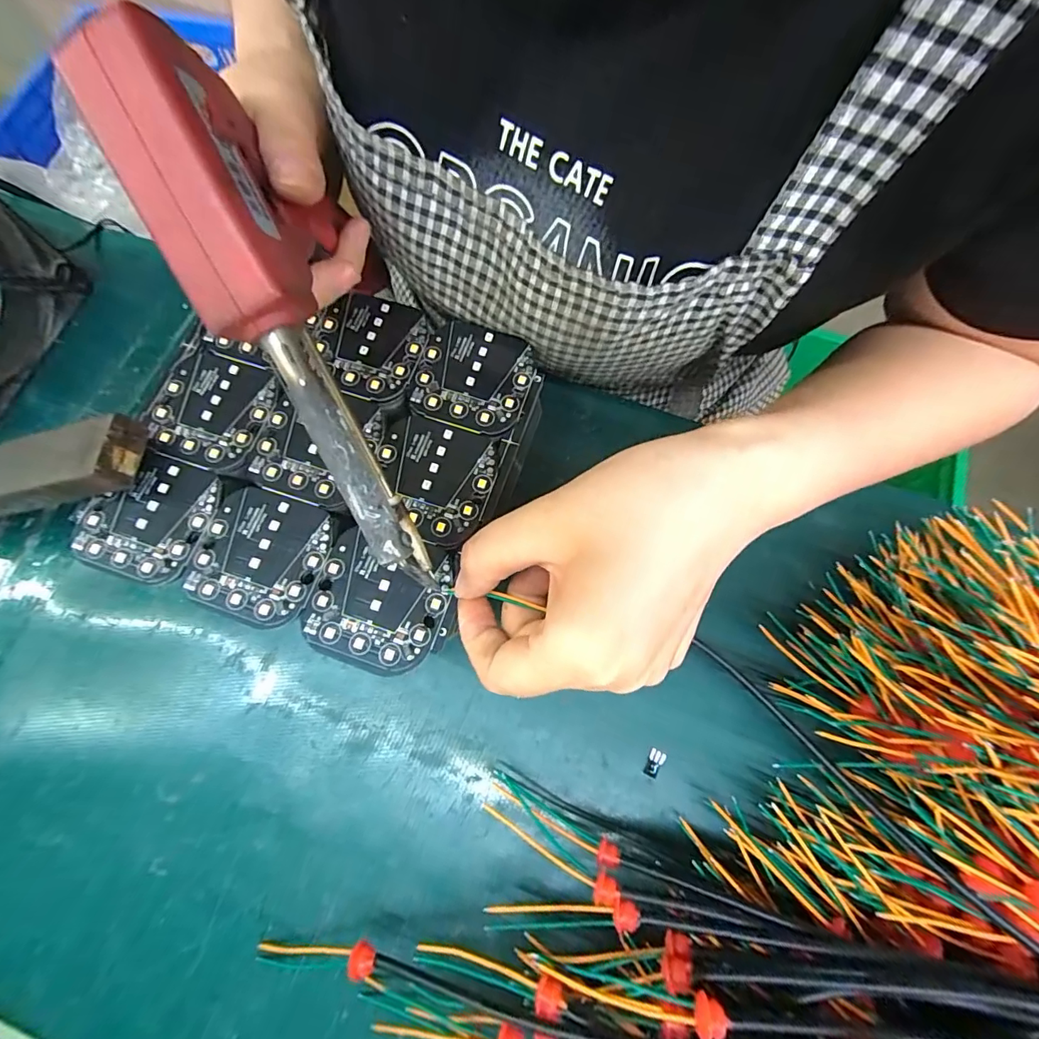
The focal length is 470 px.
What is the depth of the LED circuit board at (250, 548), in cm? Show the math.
Edges: (289, 496), (236, 619)
Real size ≈ 5.5 cm
Apparent size = sqrt((289 - 236)^2 + (619 - 496)^2) = 134 px
Distance from the camera = focal length * real size / apparent size = 470 * 5.5 / 134 = 19.3 cm
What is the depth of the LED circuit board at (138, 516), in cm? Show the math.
Edges: (166, 457), (122, 576)
Real size ≈ 5.4 cm
Apparent size = sqrt((166 - 122)^2 + (576 - 457)^2) = 127 px
Distance from the camera = focal length * real size / apparent size = 470 * 5.4 / 127 = 20.0 cm
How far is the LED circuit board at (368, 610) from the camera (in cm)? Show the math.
Edges: (325, 561), (439, 645)
Real size ≈ 5.7 cm
Apparent size = sqrt((439 - 325)^2 + (645 - 561)^2) = 142 px
Distance from the camera = focal length * real size / apparent size = 470 * 5.7 / 142 = 18.9 cm
